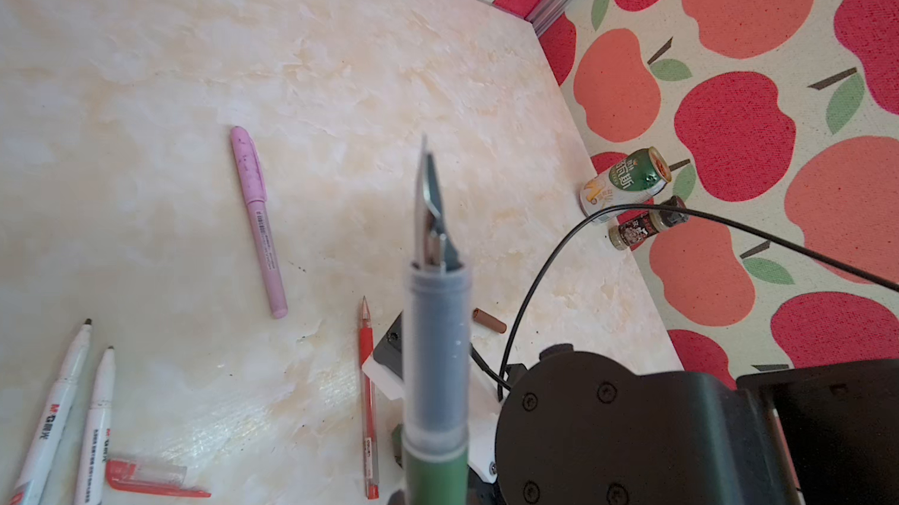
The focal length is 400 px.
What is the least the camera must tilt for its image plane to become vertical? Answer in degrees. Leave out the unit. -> 42
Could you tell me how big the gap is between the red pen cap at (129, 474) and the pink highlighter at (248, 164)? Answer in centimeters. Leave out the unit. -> 10
